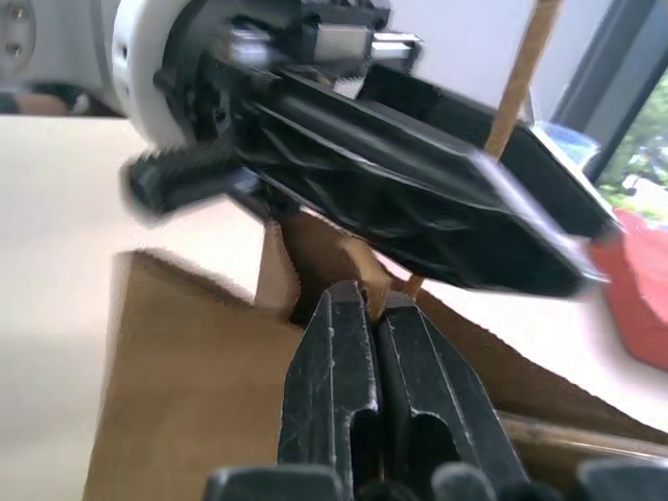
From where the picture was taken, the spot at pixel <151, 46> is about eleven centimetres away.
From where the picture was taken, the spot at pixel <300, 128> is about nine centimetres away.
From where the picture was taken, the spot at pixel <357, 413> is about six centimetres away.
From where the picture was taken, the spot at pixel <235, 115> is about ten centimetres away.
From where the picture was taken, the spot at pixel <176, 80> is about eleven centimetres away.
